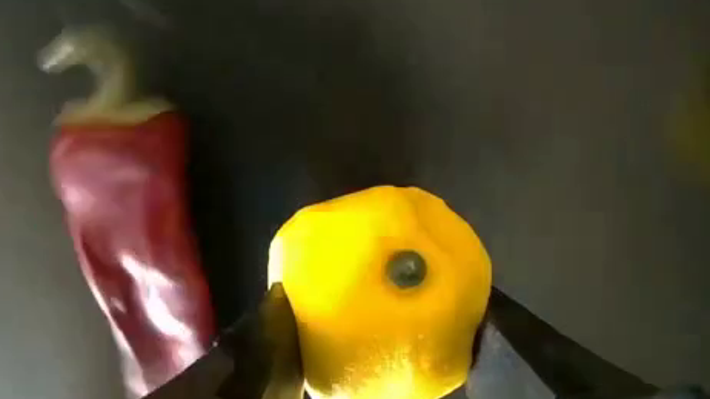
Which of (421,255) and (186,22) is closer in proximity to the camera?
(421,255)

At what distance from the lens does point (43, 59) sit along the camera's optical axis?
0.14 metres

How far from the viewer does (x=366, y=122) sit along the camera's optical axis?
0.497 ft

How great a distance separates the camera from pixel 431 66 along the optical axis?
0.15 meters

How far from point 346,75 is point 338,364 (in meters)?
0.09

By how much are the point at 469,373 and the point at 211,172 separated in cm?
10.2

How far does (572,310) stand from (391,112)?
0.09 m

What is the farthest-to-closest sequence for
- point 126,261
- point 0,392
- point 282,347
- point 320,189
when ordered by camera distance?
point 0,392
point 320,189
point 126,261
point 282,347

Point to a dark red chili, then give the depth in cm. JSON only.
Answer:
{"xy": [132, 249], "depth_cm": 13.5}

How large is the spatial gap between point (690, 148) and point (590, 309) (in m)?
0.06

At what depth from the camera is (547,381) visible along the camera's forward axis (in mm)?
64

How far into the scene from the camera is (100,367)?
0.18m

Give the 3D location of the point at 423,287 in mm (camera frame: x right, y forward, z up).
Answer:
(11, 83, -15)

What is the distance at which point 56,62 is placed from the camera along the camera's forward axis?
0.14 metres

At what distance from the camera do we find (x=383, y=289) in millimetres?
83

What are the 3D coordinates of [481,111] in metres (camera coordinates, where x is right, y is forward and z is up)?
(0.037, 0.151, 0.026)

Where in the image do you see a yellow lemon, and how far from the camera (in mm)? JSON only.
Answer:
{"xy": [377, 303], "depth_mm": 83}

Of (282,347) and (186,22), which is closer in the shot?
(282,347)

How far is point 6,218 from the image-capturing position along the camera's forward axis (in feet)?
0.52
